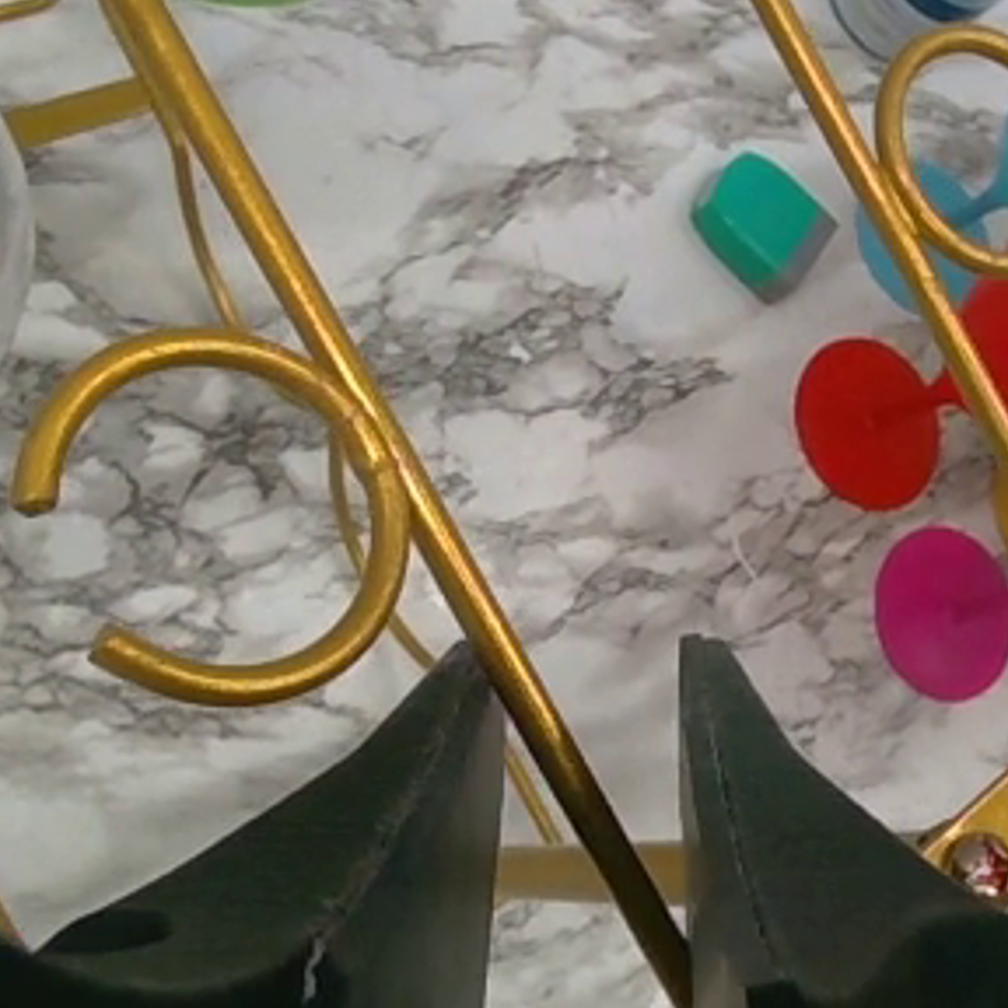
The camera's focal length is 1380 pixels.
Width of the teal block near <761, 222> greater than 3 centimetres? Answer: Yep.
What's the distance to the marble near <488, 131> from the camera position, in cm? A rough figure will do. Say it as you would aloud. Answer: Fifty-three centimetres.
